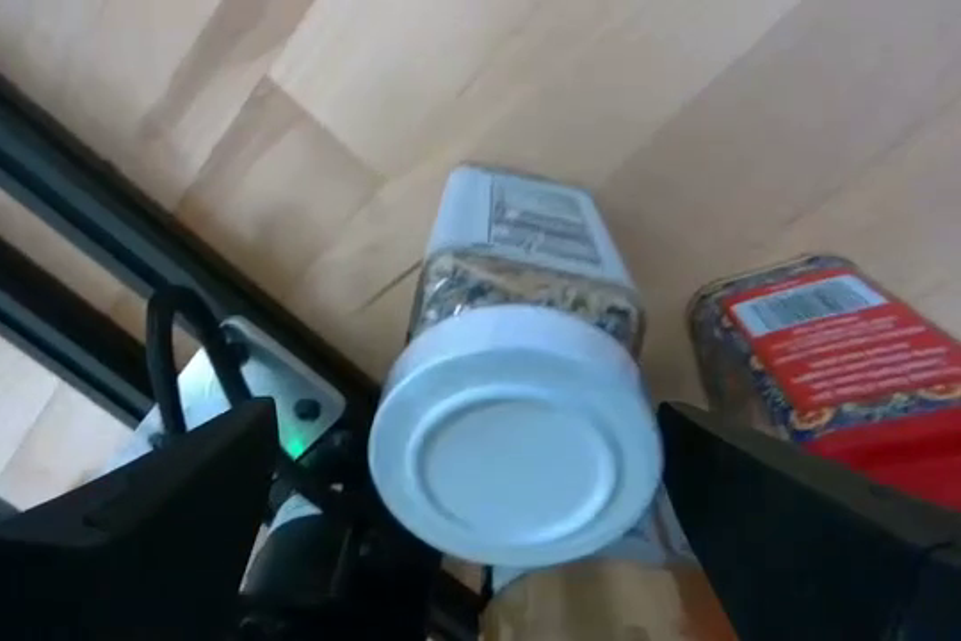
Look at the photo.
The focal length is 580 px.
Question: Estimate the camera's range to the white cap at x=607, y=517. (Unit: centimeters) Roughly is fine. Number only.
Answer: 9

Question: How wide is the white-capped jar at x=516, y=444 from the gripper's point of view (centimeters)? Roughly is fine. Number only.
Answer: 4

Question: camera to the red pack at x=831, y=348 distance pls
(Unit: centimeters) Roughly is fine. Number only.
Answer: 13

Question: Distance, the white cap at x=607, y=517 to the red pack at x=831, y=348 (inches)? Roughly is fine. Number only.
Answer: 3

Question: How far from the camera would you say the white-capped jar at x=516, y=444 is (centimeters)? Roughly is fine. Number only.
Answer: 8

